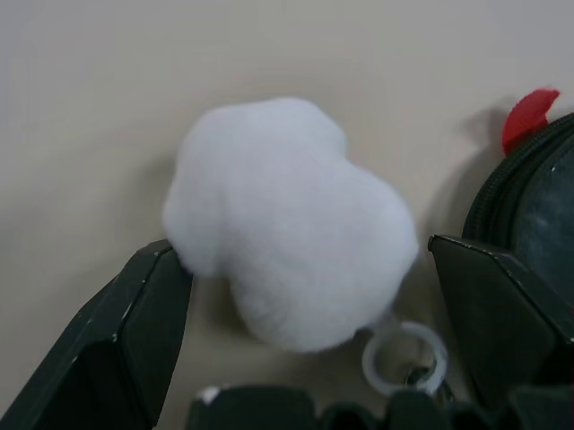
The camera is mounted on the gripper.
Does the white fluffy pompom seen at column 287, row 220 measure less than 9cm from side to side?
Yes
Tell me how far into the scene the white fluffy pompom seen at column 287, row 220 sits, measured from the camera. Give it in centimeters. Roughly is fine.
8
